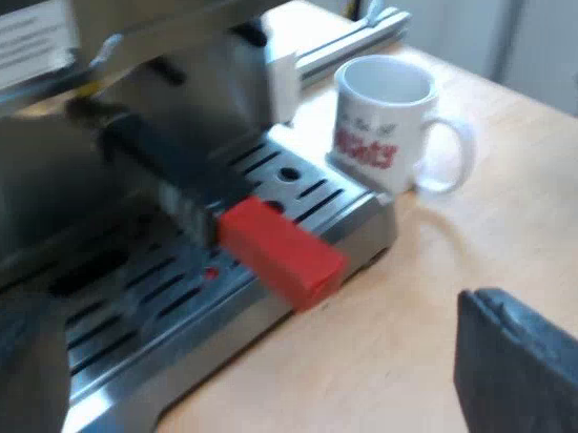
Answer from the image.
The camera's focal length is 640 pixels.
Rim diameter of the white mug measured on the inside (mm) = 76
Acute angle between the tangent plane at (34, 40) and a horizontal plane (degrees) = 89
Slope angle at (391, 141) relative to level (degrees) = 90
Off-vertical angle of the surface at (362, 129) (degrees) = 2
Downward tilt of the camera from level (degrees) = 42
